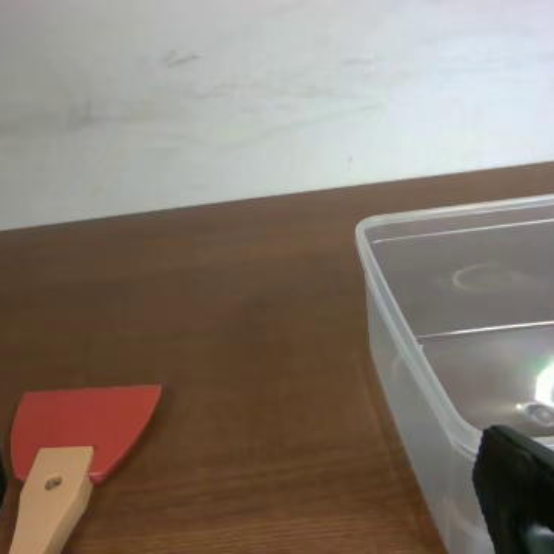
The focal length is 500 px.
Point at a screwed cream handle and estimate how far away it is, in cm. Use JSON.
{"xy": [59, 485], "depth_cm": 27.7}
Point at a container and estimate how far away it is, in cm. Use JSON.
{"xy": [551, 299], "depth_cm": 35.1}
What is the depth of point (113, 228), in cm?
59.4
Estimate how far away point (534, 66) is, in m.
0.556
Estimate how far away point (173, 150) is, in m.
0.584
